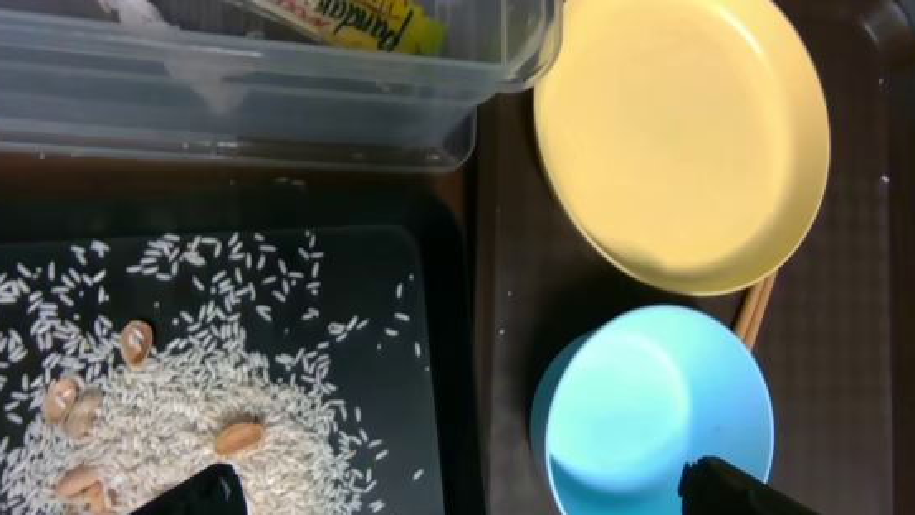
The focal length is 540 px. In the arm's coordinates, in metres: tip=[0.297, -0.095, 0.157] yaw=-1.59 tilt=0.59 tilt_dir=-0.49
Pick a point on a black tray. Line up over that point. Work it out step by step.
Black tray: pixel (391, 239)
Going straight down, the gripper lands at: (354, 393)
Error right in the image ~ 0.017 m
Error up in the image ~ 0.073 m
Image right, in the arm's axes = (cos(yaw), sin(yaw)) = (cos(-1.59), sin(-1.59)) = (-0.019, -1.000)
Image up, in the arm's axes = (-sin(yaw), cos(yaw)) = (1.000, -0.019)
Move = error right * image right + error up * image up = 0.017 * (-0.019, -1.000) + 0.073 * (1.000, -0.019) = (0.073, -0.018) m
Goal = tip + move = (0.297, -0.095) + (0.073, -0.018) = (0.370, -0.113) m
Distance to move = sqrt(0.073**2 + (-0.018)**2) = 0.075 m
Already lined up (within 0.02 m)? 0.075 >= 0.02, so no
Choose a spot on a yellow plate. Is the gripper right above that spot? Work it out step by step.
Yellow plate: pixel (684, 126)
Going straight down, the gripper lands at: (354, 393)
Error right in the image ~ 0.182 m
Error up in the image ~ 0.147 m
Image right, in the arm's axes = (cos(yaw), sin(yaw)) = (cos(-1.59), sin(-1.59)) = (-0.019, -1.000)
Image up, in the arm's axes = (-sin(yaw), cos(yaw)) = (1.000, -0.019)
Move = error right * image right + error up * image up = 0.182 * (-0.019, -1.000) + 0.147 * (1.000, -0.019) = (0.144, -0.185) m
Goal = tip + move = (0.297, -0.095) + (0.144, -0.185) = (0.441, -0.280) m
Distance to move = sqrt(0.144**2 + (-0.185)**2) = 0.234 m
Lined up (within 0.02 m)? 0.234 >= 0.02, so no
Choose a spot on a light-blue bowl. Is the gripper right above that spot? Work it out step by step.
Light-blue bowl: pixel (651, 403)
Going straight down, the gripper lands at: (354, 393)
Error right in the image ~ 0.158 m
Error up in the image ~ -0.008 m
Image right, in the arm's axes = (cos(yaw), sin(yaw)) = (cos(-1.59), sin(-1.59)) = (-0.019, -1.000)
Image up, in the arm's axes = (-sin(yaw), cos(yaw)) = (1.000, -0.019)
Move = error right * image right + error up * image up = 0.158 * (-0.019, -1.000) + (-0.008) * (1.000, -0.019) = (-0.011, -0.158) m
Goal = tip + move = (0.297, -0.095) + (-0.011, -0.158) = (0.286, -0.253) m
Distance to move = sqrt((-0.011)**2 + (-0.158)**2) = 0.158 m
Lined up (within 0.02 m)? 0.158 >= 0.02, so no
